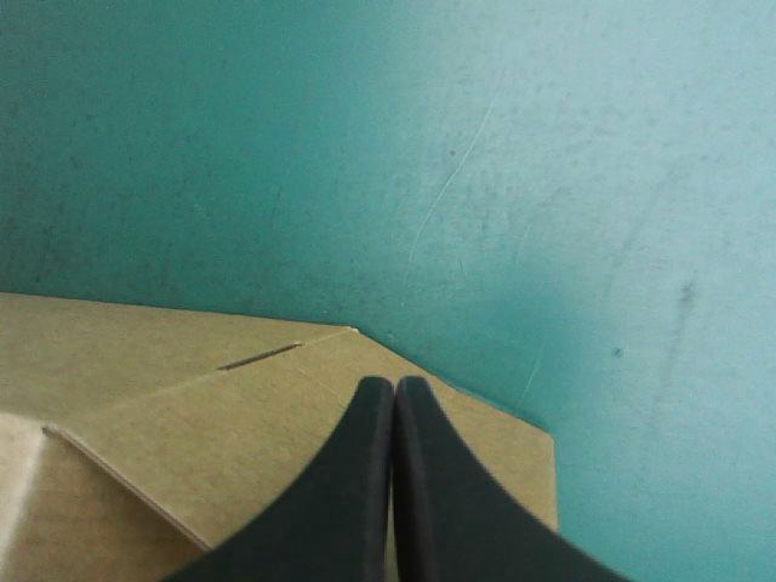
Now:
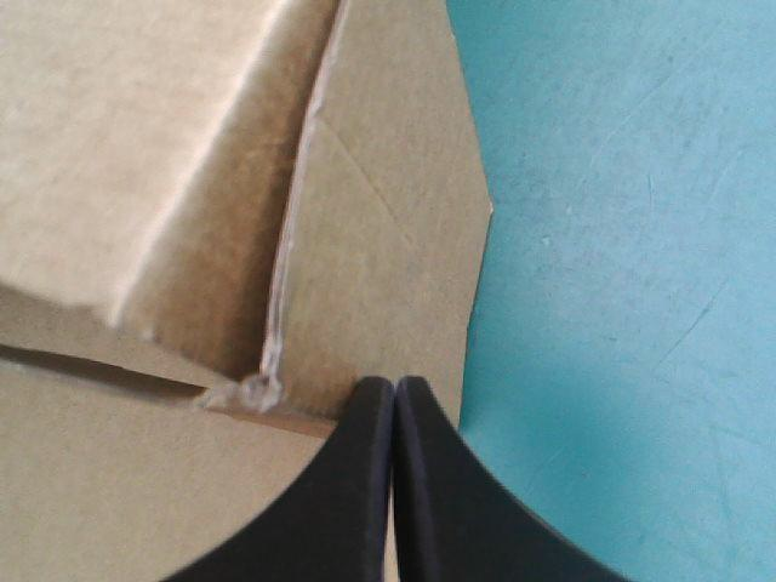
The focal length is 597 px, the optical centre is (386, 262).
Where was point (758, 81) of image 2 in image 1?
[529, 159]
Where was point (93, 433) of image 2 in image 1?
out of view
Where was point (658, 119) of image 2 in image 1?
[456, 208]
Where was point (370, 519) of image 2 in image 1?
on the gripper
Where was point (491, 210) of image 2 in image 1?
[336, 322]
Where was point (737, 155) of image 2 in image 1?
[526, 229]
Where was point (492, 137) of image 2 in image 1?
[322, 251]
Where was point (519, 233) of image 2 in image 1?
[367, 333]
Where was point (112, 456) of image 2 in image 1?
out of view
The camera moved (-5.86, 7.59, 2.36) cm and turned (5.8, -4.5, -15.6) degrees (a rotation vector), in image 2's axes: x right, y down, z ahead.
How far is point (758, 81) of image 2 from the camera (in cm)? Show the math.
Match in image 1: (529, 159)
Lens distortion: small
With the camera's turn undone = (529, 159) rotated by (-5.8, 4.5, 15.6) degrees = (592, 267)
Shift in y = 267 - 81 = 186 px
Pixels from centre = 267 - 262 = 5 px
Depth = (focal length * move down - pixels from centre * move ahead) / shift = (597 * 7.59 - 5 * 2.36) / 186 = (4531.23 - 11.8) / 186 = 4519.43 / 186 = 24.3 cm
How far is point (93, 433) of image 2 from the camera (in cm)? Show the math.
Match in image 1: out of view, so can't triangulate
Depth: about 30.7 cm
